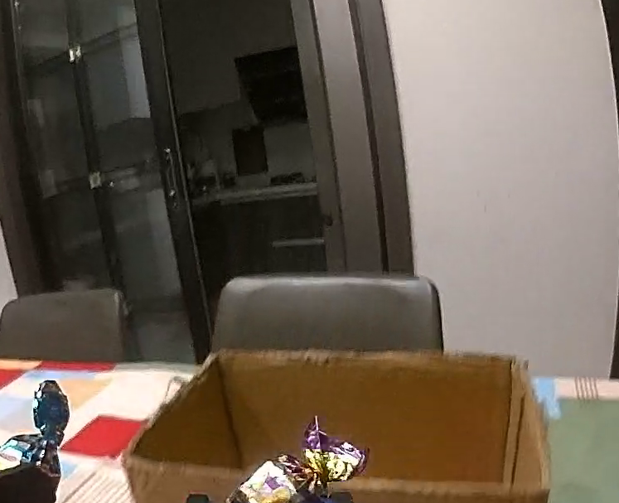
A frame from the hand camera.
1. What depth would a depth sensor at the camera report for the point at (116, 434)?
It's roughly 0.57 meters from the lens.
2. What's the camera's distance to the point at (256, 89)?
The depth is 3.07 meters.
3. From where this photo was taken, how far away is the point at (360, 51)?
It's 1.33 meters away.
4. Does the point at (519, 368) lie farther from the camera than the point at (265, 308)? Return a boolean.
False
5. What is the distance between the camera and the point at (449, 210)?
Looks like 1.34 meters.
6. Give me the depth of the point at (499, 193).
That's 1.29 meters.
